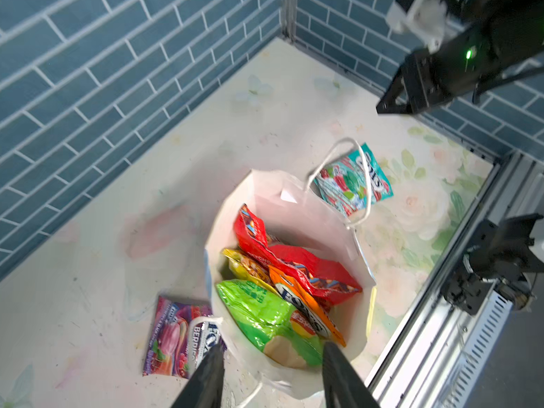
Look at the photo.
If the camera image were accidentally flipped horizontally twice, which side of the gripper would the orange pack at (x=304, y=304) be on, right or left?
right
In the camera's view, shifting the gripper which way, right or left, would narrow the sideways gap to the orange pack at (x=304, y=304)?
right
